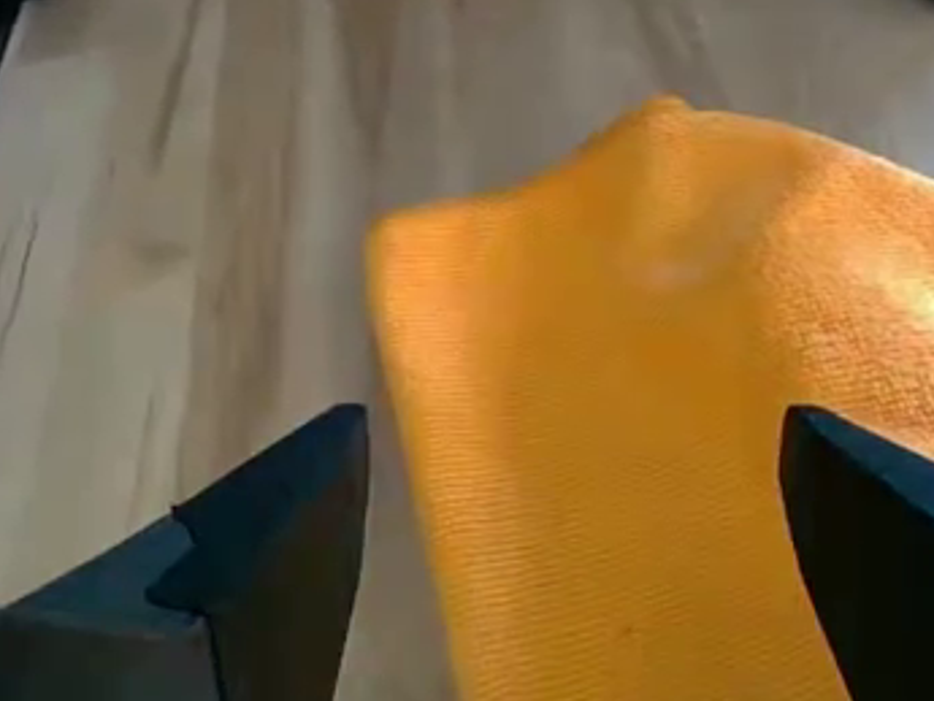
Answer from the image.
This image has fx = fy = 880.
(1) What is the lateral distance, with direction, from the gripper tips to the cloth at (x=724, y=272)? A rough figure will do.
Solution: 4cm to the right, approximately.
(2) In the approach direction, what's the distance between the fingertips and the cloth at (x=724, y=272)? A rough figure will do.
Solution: Estimated 12cm.
